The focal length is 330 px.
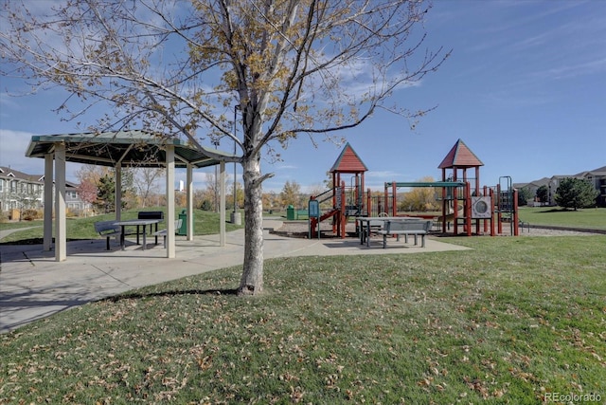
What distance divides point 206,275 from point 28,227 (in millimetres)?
20228

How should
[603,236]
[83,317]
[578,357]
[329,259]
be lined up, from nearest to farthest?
[578,357] → [83,317] → [329,259] → [603,236]

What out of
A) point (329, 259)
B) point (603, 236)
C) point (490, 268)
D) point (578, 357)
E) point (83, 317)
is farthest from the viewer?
point (603, 236)

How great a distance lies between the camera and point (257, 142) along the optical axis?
17.1ft

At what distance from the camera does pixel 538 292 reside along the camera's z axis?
17.4 feet

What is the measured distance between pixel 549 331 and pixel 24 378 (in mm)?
5719

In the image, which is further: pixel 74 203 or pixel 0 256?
pixel 74 203

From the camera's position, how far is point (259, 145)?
15.8 ft

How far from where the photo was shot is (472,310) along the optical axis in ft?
15.4

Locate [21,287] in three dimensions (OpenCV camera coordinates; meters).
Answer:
(-5.19, 1.57, 6.12)

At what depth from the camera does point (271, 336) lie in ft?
12.9

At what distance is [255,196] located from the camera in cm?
512

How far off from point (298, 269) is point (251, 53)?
4266 mm

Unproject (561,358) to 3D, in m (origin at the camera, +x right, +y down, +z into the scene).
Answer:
(2.69, 1.63, 3.47)

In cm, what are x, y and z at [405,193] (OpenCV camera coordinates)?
(1537, -127, 4972)

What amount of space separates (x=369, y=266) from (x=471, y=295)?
2348mm

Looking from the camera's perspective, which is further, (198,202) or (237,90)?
(198,202)

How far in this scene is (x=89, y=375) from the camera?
3.22 m

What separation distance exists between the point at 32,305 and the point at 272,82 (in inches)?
199

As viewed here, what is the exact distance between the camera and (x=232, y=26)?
5090mm

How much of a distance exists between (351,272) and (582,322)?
359 centimetres

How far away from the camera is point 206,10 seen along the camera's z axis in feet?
17.7

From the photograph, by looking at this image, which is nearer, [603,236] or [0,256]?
[0,256]
